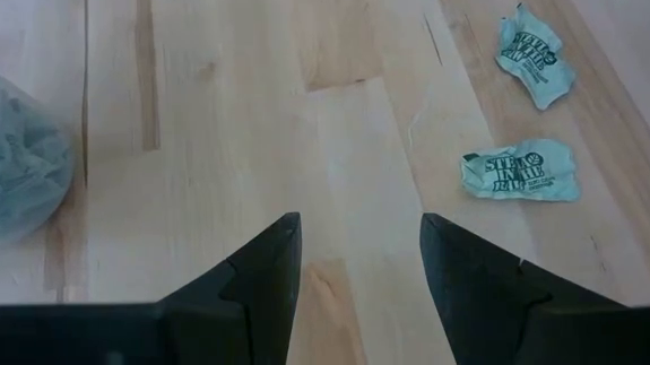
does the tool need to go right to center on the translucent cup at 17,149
no
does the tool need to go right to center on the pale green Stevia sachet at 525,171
yes
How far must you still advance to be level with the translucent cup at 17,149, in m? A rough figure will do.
Roughly 0.06 metres.
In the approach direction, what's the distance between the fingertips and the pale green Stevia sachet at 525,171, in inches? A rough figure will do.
Something like 3 inches.
